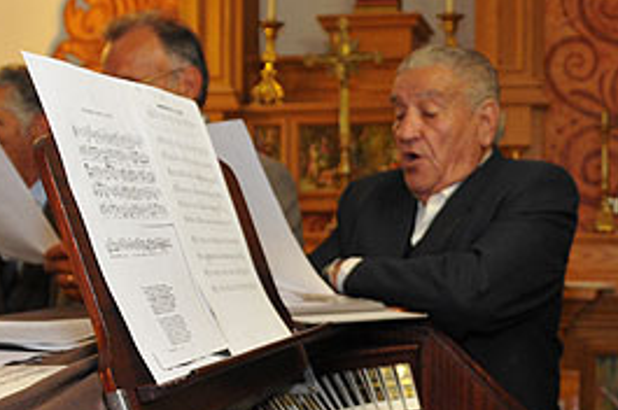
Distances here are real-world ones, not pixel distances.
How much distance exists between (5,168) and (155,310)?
1.78 meters

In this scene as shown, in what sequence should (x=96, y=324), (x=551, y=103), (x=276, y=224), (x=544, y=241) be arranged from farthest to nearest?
(x=551, y=103) → (x=544, y=241) → (x=276, y=224) → (x=96, y=324)

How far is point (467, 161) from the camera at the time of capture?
3.42 m

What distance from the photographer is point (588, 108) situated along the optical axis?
21.2 feet

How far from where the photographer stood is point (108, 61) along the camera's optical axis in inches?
147

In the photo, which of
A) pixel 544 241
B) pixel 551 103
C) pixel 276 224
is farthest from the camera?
pixel 551 103

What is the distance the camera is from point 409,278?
288cm

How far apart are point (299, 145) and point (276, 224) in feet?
12.7

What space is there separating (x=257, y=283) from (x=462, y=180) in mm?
1628

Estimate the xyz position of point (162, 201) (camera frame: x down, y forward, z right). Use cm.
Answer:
(0, 160, -19)

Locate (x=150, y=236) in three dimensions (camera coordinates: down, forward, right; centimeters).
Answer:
(4, 152, -19)

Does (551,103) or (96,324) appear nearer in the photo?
(96,324)

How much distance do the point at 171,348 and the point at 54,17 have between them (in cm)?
630

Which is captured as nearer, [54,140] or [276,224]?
[54,140]

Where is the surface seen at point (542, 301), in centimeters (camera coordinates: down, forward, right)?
(25, 312, 61)

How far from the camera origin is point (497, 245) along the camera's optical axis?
303 centimetres

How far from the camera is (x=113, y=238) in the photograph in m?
1.40

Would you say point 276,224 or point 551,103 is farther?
point 551,103

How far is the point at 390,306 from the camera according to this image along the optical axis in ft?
9.45

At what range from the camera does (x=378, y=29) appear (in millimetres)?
6604

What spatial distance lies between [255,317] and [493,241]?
4.58 ft

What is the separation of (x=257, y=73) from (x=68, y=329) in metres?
5.04

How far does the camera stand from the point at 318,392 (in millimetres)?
2332
